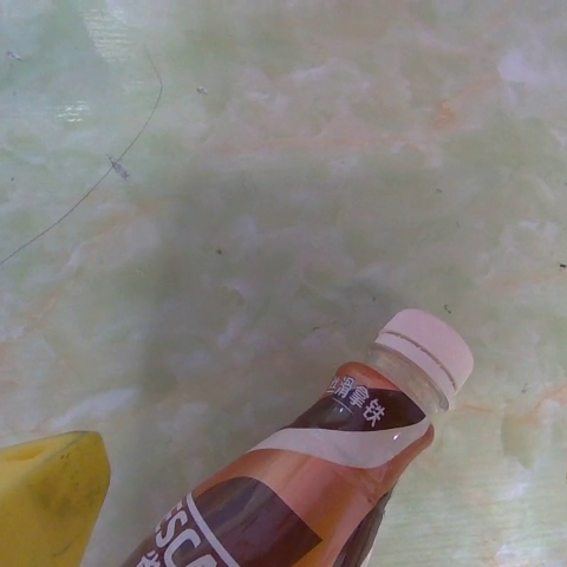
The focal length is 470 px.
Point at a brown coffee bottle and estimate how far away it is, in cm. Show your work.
Pixel: (307, 473)
Edge pixels: (275, 432), (373, 545)
Apparent size = √((373 − 275)² + (545 − 432)²) = 150 px
Real size ≈ 4.1 cm
Depth = focal length × real size / apparent size = 470 × 4.1 / 150 = 12.8 cm
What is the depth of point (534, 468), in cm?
17.3
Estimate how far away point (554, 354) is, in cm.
18.2
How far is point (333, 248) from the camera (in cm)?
18.0
